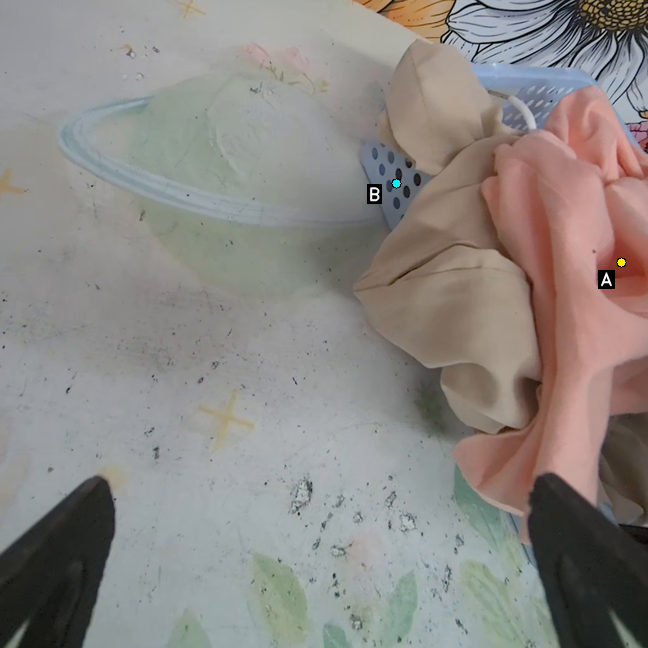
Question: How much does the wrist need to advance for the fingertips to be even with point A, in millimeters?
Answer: 148 mm.

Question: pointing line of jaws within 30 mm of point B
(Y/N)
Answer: N.

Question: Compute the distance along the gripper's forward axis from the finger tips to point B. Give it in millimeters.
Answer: 267 mm.

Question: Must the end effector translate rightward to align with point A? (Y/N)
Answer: Y.

